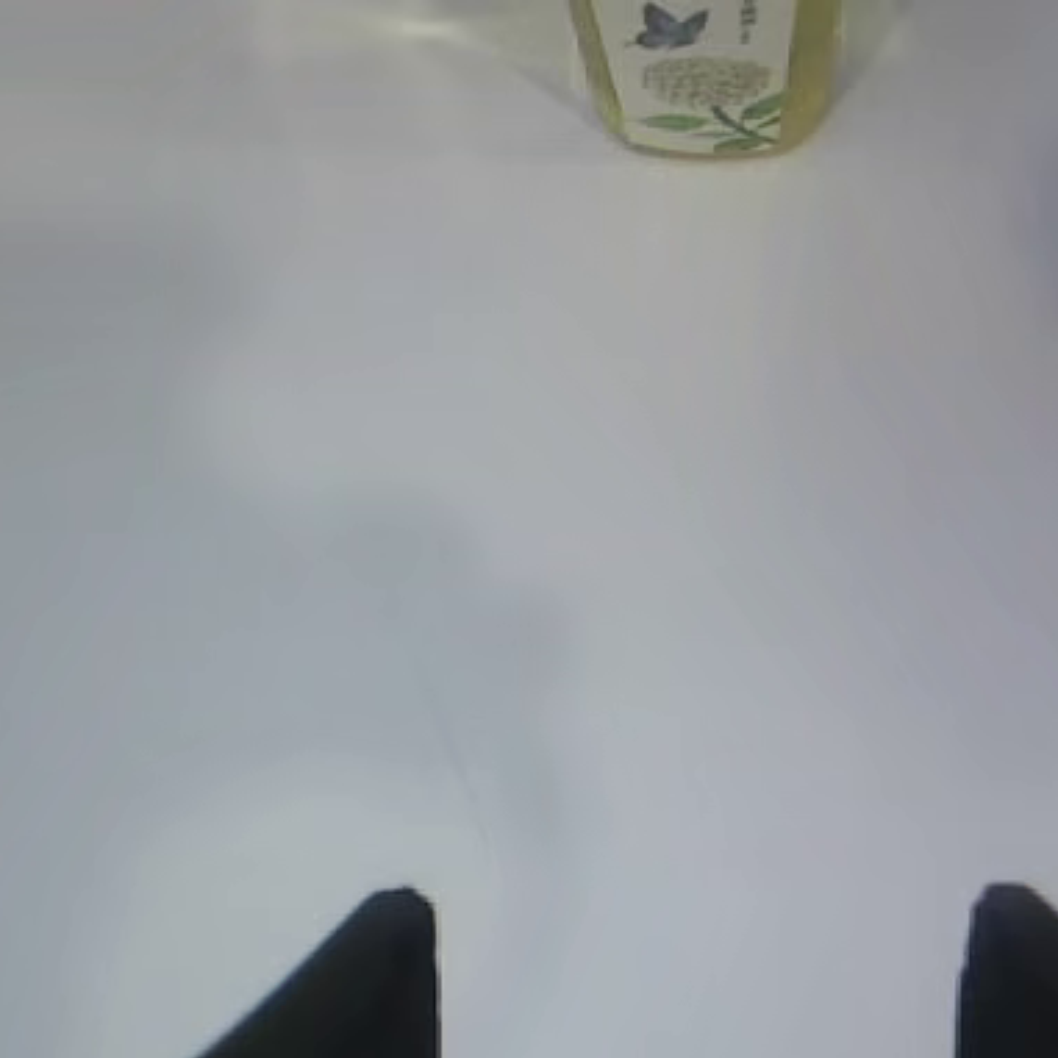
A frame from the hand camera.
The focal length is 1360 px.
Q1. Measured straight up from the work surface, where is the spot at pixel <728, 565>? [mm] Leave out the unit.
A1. 0

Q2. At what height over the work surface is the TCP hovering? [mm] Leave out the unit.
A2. 225

